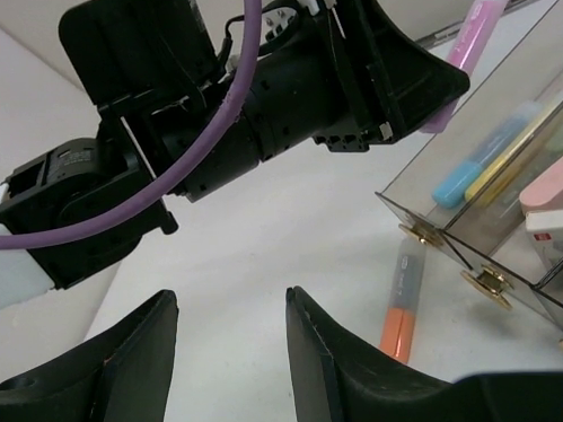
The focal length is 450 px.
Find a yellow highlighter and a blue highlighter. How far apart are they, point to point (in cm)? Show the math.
Yellow highlighter: pixel (517, 154), depth ≈ 34.1 cm
Blue highlighter: pixel (449, 193), depth ≈ 37.9 cm
Offset in the image plane ≈ 4.5 cm
Depth offset = 37.9 − 34.1 = 3.8 cm
Total distance = √(offset in the image plane² + depth offset²) = √(4.5² + 3.8²) = 5.9 cm
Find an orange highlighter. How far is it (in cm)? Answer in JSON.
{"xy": [396, 340], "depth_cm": 35.0}
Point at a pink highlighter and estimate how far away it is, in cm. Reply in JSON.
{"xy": [486, 10], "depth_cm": 26.3}
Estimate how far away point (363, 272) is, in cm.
43.0
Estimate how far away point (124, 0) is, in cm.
19.3
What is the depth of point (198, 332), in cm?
57.2
